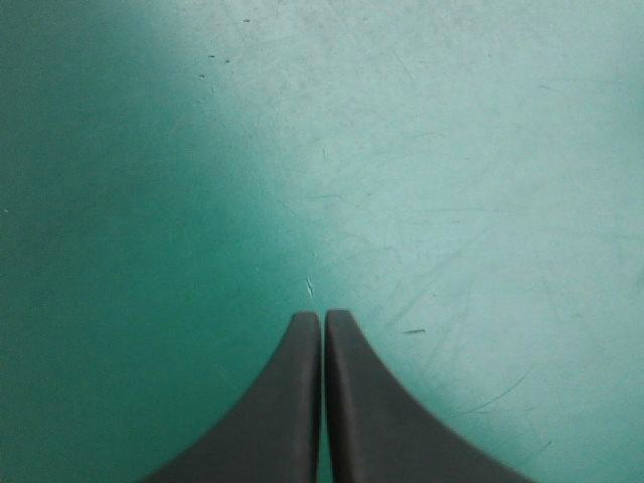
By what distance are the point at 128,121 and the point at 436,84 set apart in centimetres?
17.0

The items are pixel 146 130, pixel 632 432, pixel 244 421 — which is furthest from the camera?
pixel 146 130

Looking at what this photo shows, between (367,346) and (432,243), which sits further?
(432,243)

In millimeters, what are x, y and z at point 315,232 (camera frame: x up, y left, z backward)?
(-8, 1, -243)

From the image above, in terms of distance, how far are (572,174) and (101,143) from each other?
0.244 m

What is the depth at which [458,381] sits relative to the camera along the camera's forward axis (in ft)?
0.693

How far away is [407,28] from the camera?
0.272 metres

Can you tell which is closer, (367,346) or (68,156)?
(367,346)

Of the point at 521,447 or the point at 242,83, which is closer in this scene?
the point at 521,447

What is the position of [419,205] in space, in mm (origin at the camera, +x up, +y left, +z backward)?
(5, -48, -239)

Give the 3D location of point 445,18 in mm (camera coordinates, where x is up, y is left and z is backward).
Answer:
(106, -68, -270)

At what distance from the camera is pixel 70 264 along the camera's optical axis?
0.846 ft

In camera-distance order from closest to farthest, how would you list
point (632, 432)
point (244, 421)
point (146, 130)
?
point (244, 421)
point (632, 432)
point (146, 130)

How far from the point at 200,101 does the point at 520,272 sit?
188 mm

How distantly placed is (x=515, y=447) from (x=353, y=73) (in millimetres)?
191

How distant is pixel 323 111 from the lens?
0.264 meters

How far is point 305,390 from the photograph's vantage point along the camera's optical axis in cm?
8.2

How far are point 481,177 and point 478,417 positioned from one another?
107 mm

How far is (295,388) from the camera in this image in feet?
0.270

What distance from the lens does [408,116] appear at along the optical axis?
0.836ft

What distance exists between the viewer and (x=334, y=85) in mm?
268

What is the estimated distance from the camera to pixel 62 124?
11.31 inches
